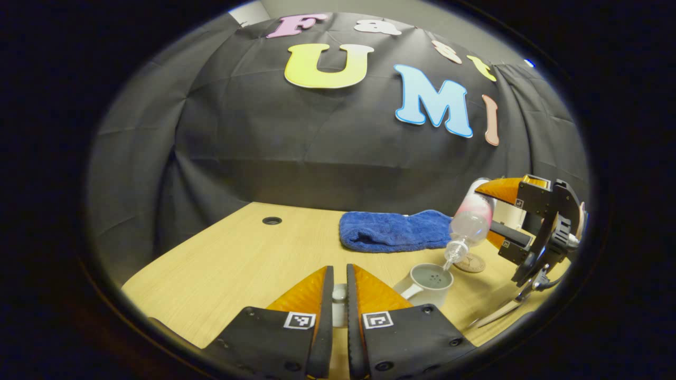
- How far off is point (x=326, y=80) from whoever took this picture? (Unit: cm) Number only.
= 47.0
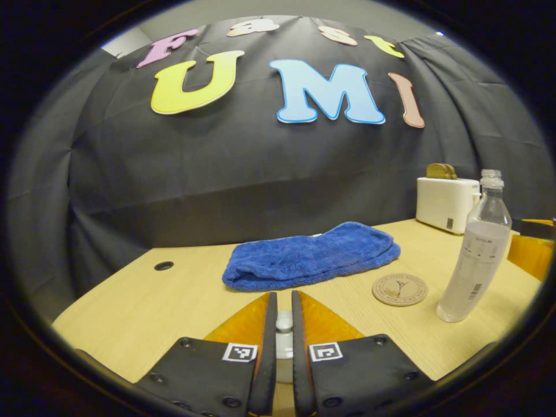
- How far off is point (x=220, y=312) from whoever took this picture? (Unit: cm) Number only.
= 24.2
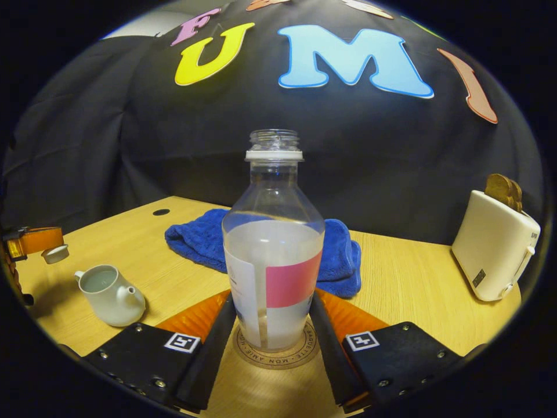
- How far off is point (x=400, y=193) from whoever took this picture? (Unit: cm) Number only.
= 31.2
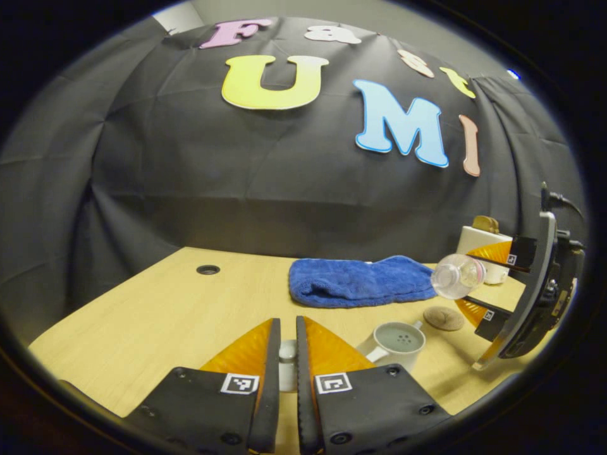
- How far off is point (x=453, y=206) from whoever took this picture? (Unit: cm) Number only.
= 62.4
